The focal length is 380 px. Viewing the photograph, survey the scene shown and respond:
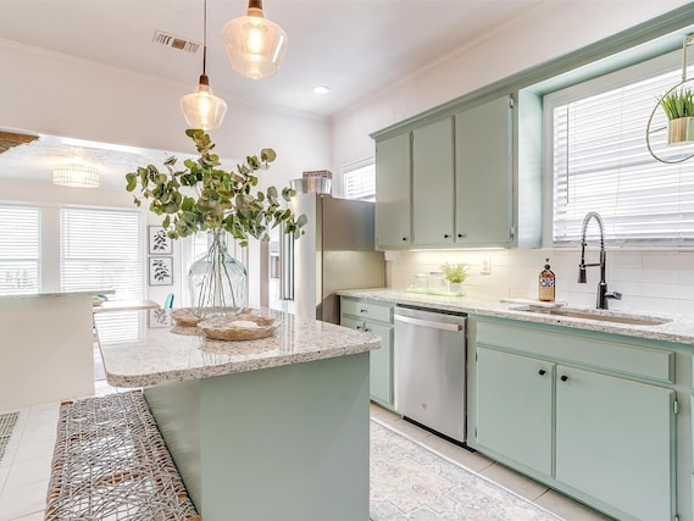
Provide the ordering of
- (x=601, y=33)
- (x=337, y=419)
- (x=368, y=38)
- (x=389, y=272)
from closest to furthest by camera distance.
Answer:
(x=337, y=419), (x=601, y=33), (x=368, y=38), (x=389, y=272)

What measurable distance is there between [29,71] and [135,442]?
3.25 meters

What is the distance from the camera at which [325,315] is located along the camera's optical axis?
11.3 feet

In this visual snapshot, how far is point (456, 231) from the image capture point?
2.87 m

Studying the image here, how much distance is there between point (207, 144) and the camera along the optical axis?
135 cm

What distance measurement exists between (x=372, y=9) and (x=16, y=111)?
9.25 ft

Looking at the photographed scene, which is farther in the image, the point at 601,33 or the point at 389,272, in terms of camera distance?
the point at 389,272

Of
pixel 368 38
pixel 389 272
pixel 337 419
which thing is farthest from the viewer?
pixel 389 272

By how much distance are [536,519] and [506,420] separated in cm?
49

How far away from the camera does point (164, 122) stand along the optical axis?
11.5 ft

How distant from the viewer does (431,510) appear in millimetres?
1962

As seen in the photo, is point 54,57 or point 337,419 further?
point 54,57

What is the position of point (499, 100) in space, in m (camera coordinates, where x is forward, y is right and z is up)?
(2.56, 1.01, 1.06)

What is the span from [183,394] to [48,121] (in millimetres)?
3072

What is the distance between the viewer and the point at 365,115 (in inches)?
164

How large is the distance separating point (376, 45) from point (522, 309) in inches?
90.3

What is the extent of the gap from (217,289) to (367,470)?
89 cm

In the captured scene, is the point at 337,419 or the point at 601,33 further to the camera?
the point at 601,33

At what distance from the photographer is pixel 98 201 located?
6.16 meters

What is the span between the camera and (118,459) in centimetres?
113

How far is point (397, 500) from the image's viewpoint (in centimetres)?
204

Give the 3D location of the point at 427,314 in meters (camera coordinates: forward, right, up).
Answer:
(2.68, 0.56, -0.38)

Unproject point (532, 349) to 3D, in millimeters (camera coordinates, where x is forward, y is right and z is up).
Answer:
(2089, 995, -479)
